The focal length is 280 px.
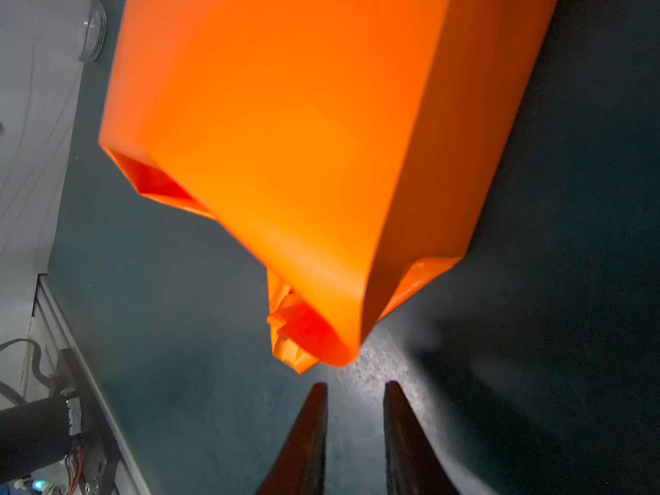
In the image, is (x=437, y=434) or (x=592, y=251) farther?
(x=437, y=434)

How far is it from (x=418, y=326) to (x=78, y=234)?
485mm

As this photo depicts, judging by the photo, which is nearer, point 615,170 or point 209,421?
point 615,170

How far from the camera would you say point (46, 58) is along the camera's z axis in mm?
442

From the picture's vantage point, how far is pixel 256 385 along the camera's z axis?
6.77 inches

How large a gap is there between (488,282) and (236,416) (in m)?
0.168

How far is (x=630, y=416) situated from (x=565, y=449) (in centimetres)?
2.0

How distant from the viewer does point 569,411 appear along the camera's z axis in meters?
0.082

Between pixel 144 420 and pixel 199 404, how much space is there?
0.091 m

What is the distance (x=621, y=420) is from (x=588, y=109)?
0.090 metres

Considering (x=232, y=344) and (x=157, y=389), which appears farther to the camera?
(x=157, y=389)

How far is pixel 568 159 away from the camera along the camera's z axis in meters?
0.085

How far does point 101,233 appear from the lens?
0.355 m

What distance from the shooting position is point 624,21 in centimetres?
7.7

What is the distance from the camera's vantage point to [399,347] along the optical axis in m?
0.118

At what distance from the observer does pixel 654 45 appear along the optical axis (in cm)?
7.3

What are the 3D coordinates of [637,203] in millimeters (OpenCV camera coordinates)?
(91, -12, 74)

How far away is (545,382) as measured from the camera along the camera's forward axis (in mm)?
86

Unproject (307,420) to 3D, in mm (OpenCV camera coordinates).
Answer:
(-5, 44, 77)

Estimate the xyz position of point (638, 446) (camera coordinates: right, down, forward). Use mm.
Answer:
(87, 53, 73)

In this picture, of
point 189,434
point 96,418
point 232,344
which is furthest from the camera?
point 96,418

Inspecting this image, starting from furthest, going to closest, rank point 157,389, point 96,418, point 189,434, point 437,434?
point 96,418
point 157,389
point 189,434
point 437,434
